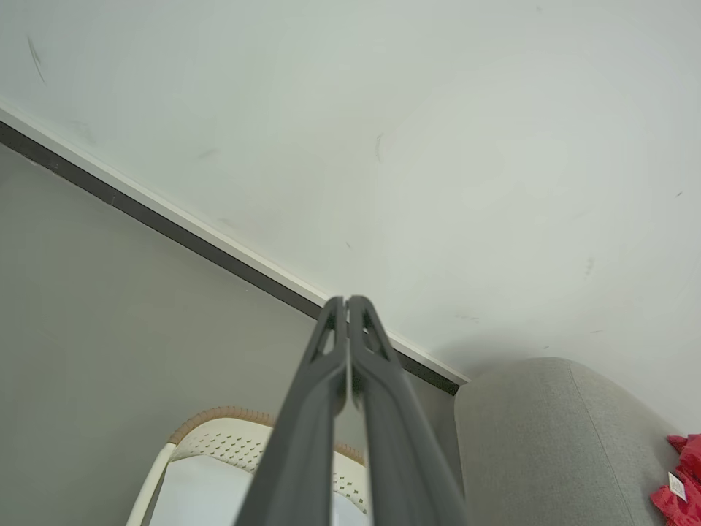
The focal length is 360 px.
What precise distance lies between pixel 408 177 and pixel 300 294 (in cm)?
30.4

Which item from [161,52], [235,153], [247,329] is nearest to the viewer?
[161,52]

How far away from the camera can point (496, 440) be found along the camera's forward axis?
564 millimetres

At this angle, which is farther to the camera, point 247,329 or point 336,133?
point 247,329

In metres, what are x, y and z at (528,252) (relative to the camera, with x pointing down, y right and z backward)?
(-0.018, 0.291, -0.605)

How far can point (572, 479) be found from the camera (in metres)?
0.46

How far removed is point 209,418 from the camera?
0.34 metres

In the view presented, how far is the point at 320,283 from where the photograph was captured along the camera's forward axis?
26.69 inches

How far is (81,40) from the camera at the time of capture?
1.405 feet

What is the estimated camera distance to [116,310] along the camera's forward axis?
0.49 metres

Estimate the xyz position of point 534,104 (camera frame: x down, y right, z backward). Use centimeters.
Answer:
(-20.1, 23.2, -45.6)

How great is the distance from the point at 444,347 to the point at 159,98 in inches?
26.86

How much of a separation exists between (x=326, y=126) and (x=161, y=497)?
464 mm

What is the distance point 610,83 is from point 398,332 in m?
0.53

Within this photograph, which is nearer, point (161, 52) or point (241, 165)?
point (161, 52)

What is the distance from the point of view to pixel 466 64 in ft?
1.42

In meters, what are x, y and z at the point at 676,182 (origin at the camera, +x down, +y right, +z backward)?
(-0.115, 0.464, -0.512)

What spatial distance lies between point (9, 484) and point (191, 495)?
0.587 feet

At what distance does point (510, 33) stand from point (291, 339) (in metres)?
0.56

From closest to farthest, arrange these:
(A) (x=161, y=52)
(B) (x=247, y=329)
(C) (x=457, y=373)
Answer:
1. (A) (x=161, y=52)
2. (B) (x=247, y=329)
3. (C) (x=457, y=373)

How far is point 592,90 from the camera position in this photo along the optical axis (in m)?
0.44

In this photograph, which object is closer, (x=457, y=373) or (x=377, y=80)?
(x=377, y=80)

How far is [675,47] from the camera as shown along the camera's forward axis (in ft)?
1.33
